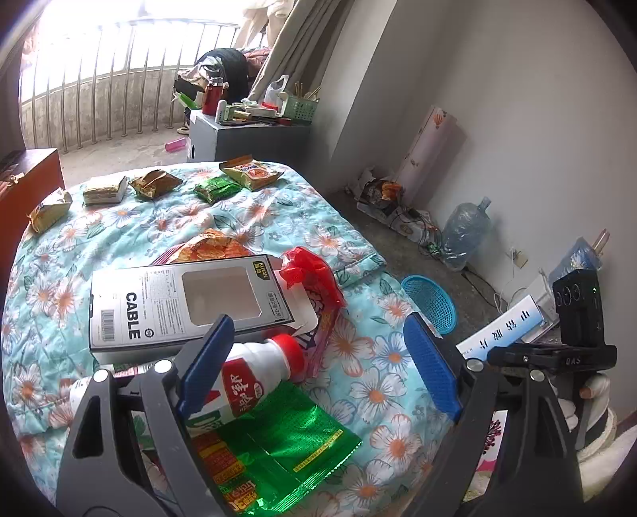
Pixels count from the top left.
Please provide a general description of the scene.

A surface covered with a floral cloth holds a variety of packaged goods, including a box, a bottle and several shiny packets. Gripper jaws with blue pads reach in from the lower part of the view. Behind the surface are a grey cabinet topped with assorted items, a curved metal railing and a pale wall with belongings on the floor beside it.

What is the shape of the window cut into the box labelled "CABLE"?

The window is rectangular with rounded corners.

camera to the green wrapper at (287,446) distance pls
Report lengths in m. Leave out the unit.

0.15

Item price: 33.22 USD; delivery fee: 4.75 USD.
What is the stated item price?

33.22 USD

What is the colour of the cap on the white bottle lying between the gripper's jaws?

The cap is red.

